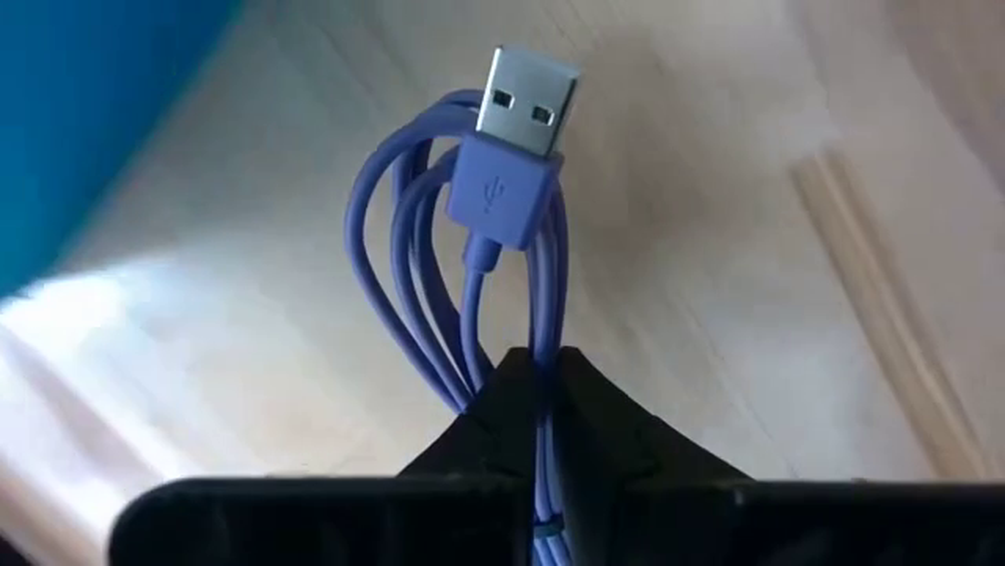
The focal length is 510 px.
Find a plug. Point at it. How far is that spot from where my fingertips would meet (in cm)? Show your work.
Where the fingertips would meet: at (553, 376), depth: about 11.0 cm
Plug: at (526, 98), depth: about 7.6 cm
Forward = object depth - fingertip depth = 7.6 - 11.0 = -3.4 cm
Right of the fingertips: about -0.7 cm
Down from the fingertips: about -4.7 cm
Straight-line distance = sqrt(forward^2 + right^2 + down^2) = sqrt((-3.4)^2 + (-0.7)^2 + (-4.7)^2) = 5.8 cm
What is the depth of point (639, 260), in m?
0.114
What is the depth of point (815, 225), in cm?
10.3
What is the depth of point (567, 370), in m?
0.091
